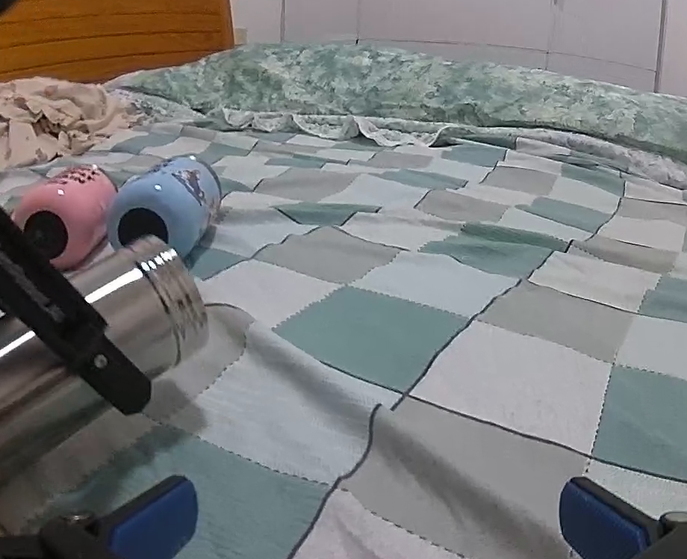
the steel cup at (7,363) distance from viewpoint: 18 centimetres.
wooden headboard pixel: (81,19)
